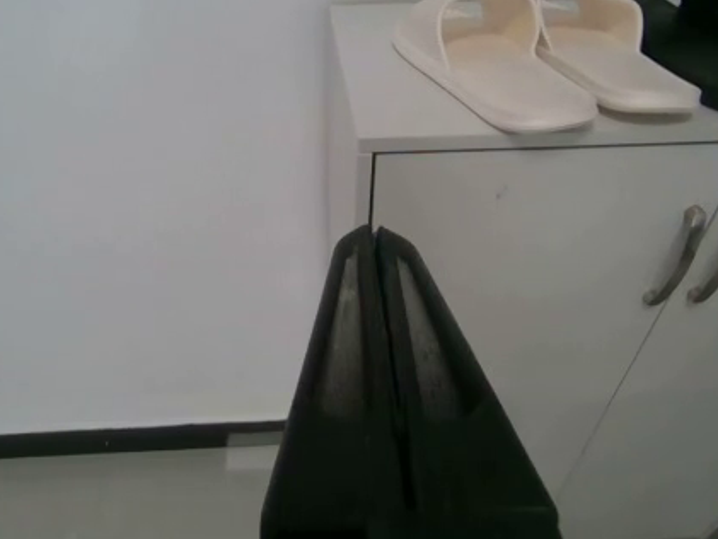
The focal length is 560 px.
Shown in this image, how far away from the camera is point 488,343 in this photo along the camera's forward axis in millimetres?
377

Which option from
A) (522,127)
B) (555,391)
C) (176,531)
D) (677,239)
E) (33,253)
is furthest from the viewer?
(176,531)

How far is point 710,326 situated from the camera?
39.9cm

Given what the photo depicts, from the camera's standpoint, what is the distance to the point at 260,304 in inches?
25.36

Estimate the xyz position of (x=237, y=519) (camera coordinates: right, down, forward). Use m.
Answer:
(-0.165, 0.339, 0.747)

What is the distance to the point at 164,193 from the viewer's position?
0.538m

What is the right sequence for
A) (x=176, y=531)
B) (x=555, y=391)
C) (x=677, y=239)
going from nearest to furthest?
1. (x=677, y=239)
2. (x=555, y=391)
3. (x=176, y=531)

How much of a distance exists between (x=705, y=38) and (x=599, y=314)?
0.604 ft

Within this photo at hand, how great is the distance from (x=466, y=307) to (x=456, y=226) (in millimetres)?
68

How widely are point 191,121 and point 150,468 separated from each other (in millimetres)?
526

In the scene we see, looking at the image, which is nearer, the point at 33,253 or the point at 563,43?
the point at 563,43

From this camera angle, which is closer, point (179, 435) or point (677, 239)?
point (677, 239)

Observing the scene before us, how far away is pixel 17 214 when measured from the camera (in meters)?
0.530

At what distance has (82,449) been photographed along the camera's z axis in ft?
2.530

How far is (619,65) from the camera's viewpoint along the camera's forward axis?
300 millimetres

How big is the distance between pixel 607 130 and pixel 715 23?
156 millimetres

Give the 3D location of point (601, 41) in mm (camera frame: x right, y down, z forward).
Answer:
(138, -131, 325)

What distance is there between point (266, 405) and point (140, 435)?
185 millimetres

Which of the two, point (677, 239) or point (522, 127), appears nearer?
point (522, 127)

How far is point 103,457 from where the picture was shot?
30.87 inches

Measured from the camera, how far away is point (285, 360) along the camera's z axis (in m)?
0.716

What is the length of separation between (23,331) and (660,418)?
0.663m

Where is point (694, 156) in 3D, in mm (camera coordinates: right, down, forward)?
(175, -59, 299)
